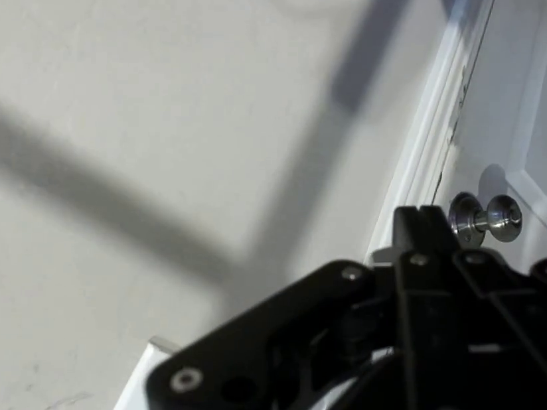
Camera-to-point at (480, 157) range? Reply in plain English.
That's 22.6 inches.
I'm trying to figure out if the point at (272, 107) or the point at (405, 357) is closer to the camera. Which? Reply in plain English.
The point at (405, 357) is closer.
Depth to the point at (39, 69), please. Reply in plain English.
12.4 inches from the camera.
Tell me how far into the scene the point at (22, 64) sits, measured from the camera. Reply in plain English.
12.2 inches from the camera.
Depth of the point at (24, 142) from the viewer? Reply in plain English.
That's 12.0 inches.
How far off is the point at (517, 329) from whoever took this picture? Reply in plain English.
It's roughly 3.5 inches from the lens.
